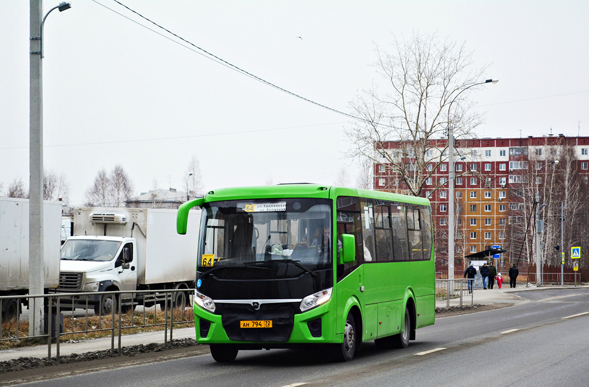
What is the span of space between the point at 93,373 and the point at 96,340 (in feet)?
8.58

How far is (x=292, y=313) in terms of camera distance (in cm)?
1116

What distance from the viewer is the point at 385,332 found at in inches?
532

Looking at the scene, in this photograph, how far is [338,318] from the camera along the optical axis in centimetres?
1138

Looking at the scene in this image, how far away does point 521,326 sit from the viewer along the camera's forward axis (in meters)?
19.7

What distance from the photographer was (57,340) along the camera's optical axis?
12016 millimetres

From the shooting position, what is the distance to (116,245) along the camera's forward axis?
23.1 metres

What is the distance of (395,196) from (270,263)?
4.10m

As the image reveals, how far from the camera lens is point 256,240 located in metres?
11.6

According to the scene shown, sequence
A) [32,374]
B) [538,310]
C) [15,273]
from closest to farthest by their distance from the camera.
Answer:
[32,374]
[15,273]
[538,310]

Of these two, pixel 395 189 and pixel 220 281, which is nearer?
pixel 220 281

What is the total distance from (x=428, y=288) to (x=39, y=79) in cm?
919

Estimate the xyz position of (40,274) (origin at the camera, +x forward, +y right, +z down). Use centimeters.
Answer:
(1475, -499, 160)

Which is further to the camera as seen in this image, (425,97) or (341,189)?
(425,97)

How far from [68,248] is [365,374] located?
1479cm

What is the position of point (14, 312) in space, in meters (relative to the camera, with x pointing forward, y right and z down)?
(11.28, -4.21, 1.78)

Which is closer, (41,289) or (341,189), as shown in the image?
(341,189)

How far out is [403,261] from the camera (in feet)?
47.8

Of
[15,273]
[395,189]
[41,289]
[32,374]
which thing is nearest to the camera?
[32,374]

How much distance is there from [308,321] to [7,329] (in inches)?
180

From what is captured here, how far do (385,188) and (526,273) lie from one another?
25149 millimetres

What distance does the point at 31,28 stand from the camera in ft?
49.9

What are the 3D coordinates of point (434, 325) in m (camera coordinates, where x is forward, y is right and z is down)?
(20.92, 3.90, 3.68)
